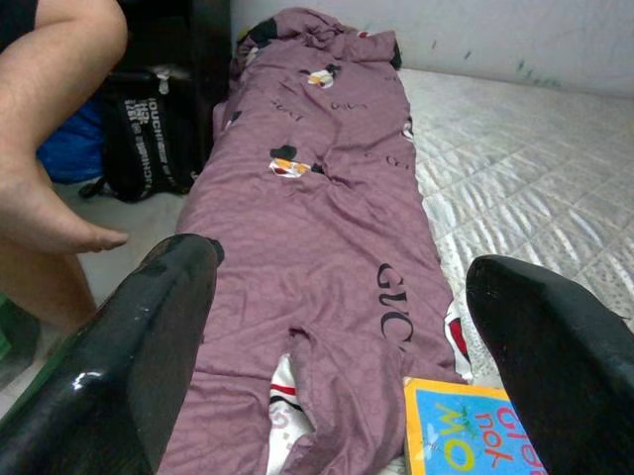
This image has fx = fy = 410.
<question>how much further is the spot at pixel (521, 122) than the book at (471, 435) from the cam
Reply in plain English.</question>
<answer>27.2 in more distance.</answer>
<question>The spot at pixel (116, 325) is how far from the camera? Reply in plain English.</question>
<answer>About 2.4 in from the camera.</answer>
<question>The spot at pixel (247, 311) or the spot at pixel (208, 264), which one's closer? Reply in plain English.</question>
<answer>The spot at pixel (208, 264), it seems.</answer>
